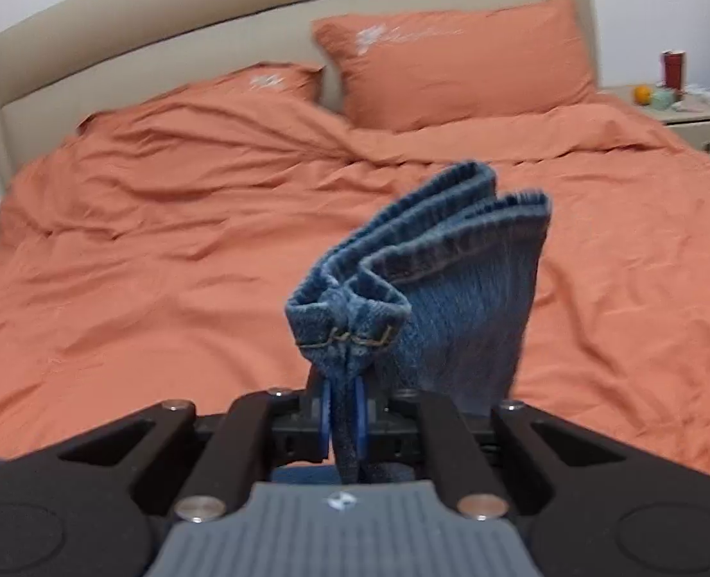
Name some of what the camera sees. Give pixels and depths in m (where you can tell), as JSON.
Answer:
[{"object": "pants", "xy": [413, 286]}, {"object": "orange duvet", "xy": [155, 234], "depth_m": 0.895}]

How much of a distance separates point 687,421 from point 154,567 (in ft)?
1.608

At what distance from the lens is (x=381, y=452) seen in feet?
0.311

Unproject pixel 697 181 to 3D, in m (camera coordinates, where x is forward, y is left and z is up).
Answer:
(0.730, -0.659, 0.192)

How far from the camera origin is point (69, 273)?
831mm

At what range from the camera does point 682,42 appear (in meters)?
1.267

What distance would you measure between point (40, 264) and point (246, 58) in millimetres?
796

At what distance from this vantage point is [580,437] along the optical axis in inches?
3.01

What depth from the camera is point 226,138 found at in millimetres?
1014

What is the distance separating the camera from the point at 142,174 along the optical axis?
3.326 ft

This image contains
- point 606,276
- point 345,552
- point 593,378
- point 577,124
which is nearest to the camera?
point 345,552

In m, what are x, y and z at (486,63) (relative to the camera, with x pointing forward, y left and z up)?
(1.046, -0.324, 0.544)

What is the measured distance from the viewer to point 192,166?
39.53 inches

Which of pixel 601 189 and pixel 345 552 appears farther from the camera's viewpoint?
pixel 601 189

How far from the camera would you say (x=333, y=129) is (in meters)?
1.012

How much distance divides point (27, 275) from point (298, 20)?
38.92 inches

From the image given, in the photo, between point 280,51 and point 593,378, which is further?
point 280,51

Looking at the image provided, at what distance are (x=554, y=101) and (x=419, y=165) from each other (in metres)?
0.431
